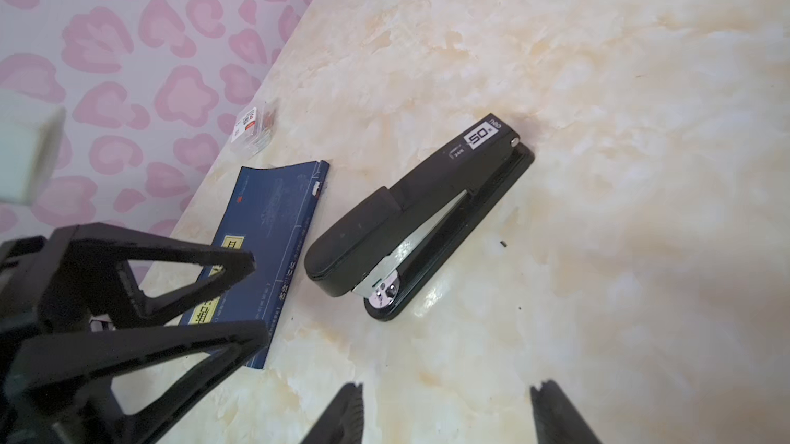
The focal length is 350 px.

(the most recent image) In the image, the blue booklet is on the left.
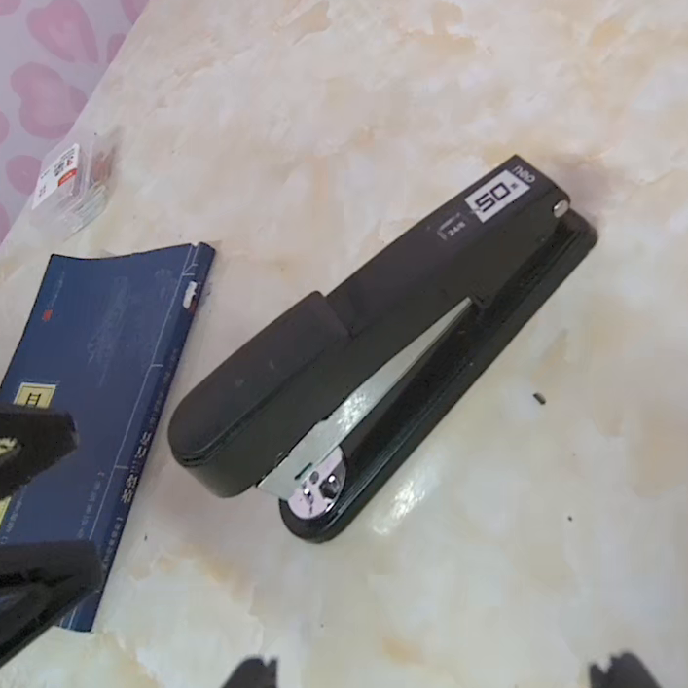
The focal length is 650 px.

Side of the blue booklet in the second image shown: left.
